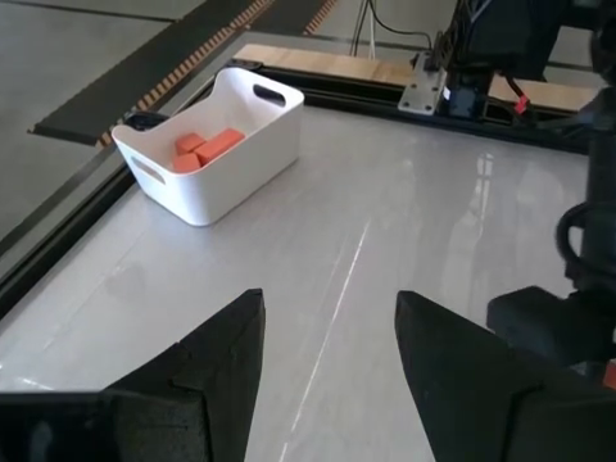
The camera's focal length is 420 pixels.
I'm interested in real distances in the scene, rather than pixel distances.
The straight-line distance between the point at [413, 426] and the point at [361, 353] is 2.7 inches.
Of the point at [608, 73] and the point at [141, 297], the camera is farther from the point at [141, 297].
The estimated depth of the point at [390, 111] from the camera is 23.1 inches.
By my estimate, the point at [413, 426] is 12.3 inches from the camera.
